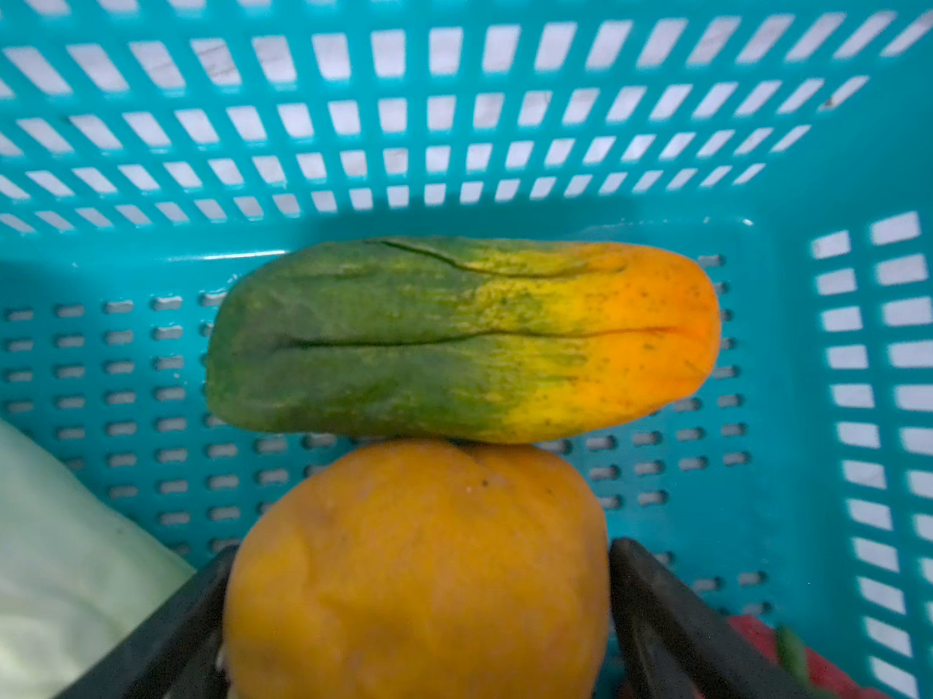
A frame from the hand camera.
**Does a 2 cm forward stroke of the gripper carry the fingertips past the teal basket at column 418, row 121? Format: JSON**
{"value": false}

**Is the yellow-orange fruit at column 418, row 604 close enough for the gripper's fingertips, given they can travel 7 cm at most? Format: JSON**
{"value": true}

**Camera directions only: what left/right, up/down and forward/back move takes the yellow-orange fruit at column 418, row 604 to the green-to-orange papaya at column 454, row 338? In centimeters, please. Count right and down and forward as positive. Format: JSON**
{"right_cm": 0.7, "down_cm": -3.9, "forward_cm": 2.4}

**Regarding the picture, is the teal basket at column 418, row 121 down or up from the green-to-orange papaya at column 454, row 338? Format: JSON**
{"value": "up"}

